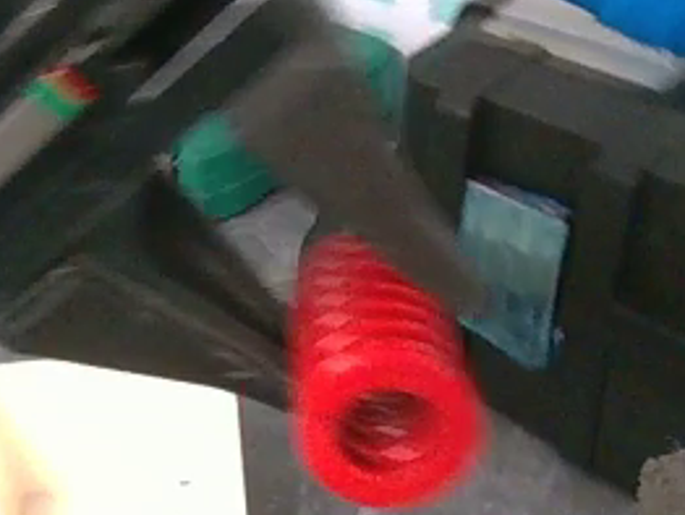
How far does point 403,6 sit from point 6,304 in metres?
0.56

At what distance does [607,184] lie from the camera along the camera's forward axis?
34.9 cm

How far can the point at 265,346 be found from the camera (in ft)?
0.61

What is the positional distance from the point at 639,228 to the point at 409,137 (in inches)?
4.01

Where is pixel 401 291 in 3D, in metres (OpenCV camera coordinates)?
(0.010, 0.006, 0.180)

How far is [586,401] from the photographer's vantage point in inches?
16.66

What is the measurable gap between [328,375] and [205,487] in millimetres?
302

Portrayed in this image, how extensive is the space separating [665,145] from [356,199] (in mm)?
210

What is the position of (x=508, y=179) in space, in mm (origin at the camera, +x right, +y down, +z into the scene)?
(62, -30, 387)

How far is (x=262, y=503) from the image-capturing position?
1.468ft

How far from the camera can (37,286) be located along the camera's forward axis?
15.2cm

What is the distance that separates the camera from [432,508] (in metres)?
0.45

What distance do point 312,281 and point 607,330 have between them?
0.709 feet

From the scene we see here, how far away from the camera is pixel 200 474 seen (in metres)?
0.45

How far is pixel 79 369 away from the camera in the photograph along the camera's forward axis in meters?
0.41

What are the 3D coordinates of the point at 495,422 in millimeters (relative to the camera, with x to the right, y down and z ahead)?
(70, 75, 481)

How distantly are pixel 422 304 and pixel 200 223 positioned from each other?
5.2cm

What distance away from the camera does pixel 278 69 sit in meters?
0.14
